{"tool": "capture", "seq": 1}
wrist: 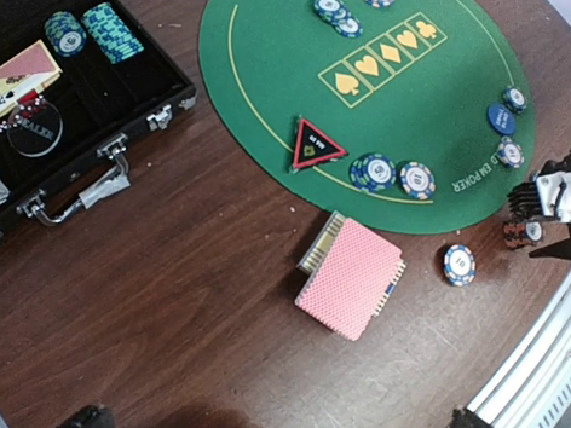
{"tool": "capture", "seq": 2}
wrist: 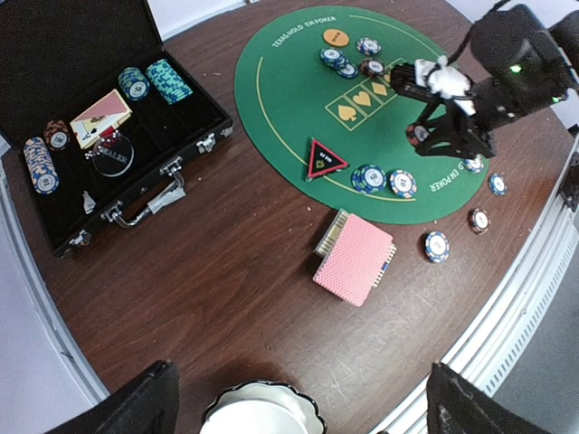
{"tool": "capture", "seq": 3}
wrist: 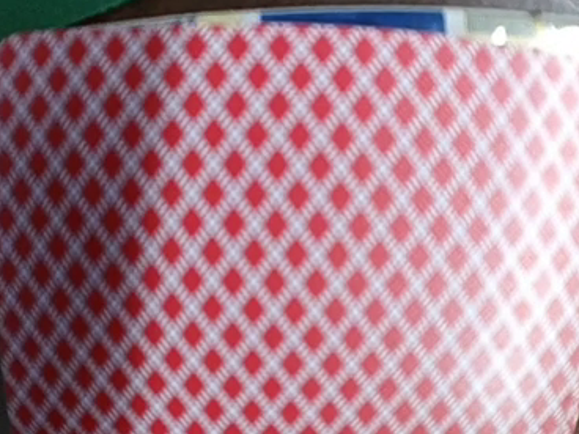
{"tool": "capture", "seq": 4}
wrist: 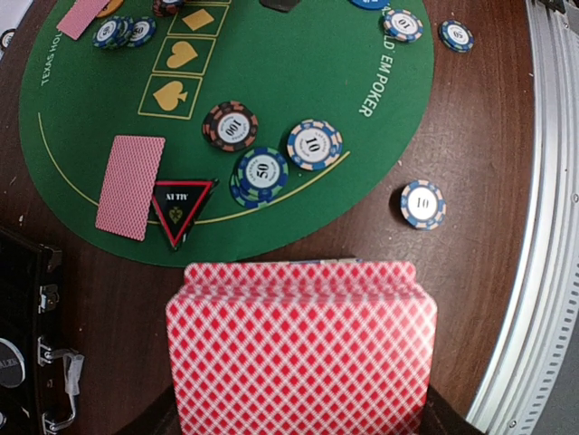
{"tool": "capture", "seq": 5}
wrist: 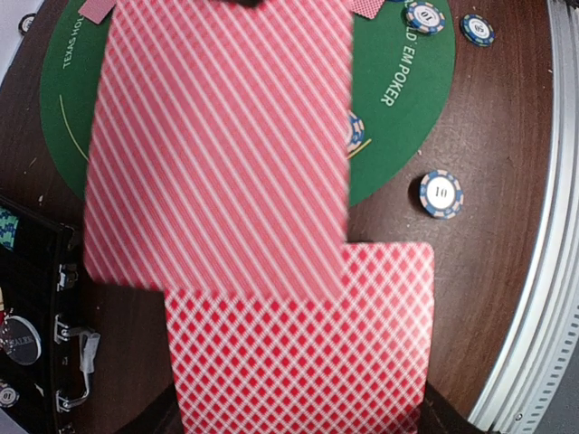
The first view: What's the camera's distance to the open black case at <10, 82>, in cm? Its depth is about 36.2 cm.
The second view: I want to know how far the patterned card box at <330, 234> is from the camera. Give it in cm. Looks like 37.8 cm.
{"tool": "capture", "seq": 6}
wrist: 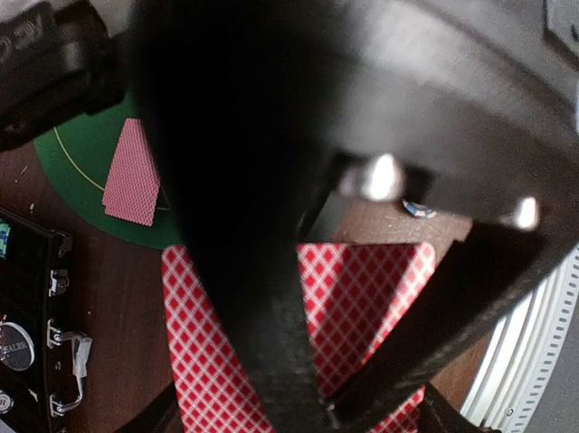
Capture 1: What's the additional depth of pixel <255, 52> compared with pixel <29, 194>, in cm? My estimate is 13.2 cm.
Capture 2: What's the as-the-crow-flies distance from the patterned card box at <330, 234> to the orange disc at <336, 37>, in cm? ~38.4 cm
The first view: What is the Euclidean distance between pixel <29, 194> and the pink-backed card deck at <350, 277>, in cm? approx 30.7 cm
